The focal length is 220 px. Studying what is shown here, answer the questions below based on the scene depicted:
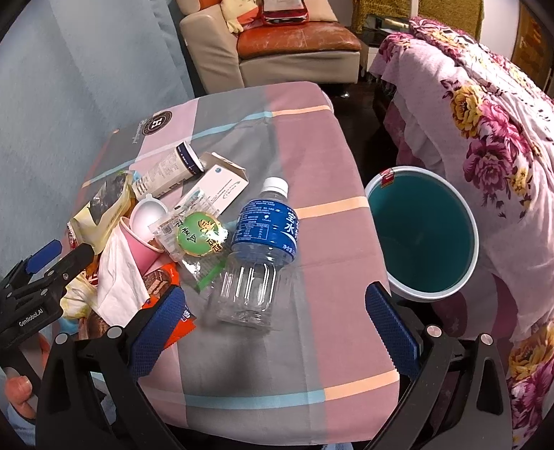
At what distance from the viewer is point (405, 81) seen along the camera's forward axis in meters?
0.466

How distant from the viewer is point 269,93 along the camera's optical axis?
401 mm

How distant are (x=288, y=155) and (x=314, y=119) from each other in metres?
0.099

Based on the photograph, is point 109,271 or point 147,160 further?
point 147,160

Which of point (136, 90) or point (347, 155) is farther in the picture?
point (136, 90)

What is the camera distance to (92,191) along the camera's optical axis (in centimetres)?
36.0

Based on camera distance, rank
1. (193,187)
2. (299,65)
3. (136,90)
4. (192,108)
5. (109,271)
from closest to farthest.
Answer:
(109,271) < (193,187) < (192,108) < (136,90) < (299,65)

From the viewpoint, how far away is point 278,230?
0.652 feet

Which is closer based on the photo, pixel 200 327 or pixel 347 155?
pixel 200 327

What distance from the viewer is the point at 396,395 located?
15.7cm

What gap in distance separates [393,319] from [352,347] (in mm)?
146

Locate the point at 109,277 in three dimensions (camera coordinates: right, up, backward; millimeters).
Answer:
(-193, -61, -194)

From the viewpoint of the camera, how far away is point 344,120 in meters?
1.090

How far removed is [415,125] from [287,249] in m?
0.565

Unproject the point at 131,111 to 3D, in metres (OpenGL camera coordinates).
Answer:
(-0.491, 0.382, -0.550)

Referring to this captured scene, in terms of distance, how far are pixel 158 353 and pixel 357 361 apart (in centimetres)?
19.3

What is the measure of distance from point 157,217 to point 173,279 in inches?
4.19

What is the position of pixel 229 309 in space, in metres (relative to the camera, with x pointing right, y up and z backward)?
(-0.051, -0.091, -0.220)

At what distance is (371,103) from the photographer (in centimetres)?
113.8

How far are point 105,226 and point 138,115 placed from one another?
0.624 m

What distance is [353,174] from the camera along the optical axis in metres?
0.285

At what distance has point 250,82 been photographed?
1010mm

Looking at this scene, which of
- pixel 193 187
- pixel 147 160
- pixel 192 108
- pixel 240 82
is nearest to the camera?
pixel 193 187
